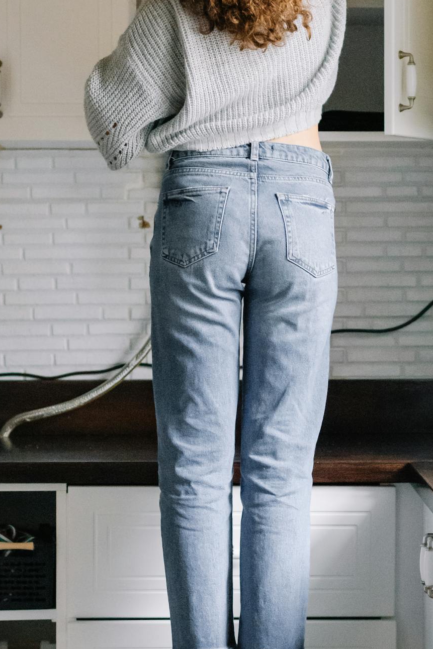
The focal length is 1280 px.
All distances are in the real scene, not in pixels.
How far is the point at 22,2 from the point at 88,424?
970 millimetres

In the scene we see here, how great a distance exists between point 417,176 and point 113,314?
0.80 m

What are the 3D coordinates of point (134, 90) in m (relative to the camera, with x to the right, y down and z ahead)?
(-0.14, -0.41, 2.23)

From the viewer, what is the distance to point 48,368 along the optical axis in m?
3.11

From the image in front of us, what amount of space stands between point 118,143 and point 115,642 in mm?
1009

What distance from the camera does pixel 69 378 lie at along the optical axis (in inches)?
122

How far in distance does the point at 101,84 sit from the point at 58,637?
3.65ft

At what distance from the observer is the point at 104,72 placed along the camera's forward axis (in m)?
2.29

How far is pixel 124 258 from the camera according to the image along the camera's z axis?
3.09m

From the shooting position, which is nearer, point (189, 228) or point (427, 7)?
point (189, 228)

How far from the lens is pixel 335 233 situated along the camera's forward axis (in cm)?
304

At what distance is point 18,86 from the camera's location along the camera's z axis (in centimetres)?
276

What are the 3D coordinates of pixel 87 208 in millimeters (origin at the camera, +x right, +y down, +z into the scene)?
(-307, -278, 3087)

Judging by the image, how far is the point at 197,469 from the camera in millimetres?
2200

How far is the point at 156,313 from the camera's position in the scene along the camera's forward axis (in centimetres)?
222

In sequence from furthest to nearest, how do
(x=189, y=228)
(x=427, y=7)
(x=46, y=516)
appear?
(x=46, y=516) > (x=427, y=7) > (x=189, y=228)

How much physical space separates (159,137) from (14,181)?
0.97 m

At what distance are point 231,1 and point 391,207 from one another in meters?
1.05

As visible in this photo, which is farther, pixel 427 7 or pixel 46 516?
pixel 46 516

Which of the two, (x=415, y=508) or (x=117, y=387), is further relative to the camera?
(x=117, y=387)

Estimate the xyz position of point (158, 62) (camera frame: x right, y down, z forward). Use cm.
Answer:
(-10, -45, 222)

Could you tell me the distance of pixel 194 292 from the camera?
2.16 metres

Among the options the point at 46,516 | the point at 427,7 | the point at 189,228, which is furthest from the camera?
the point at 46,516
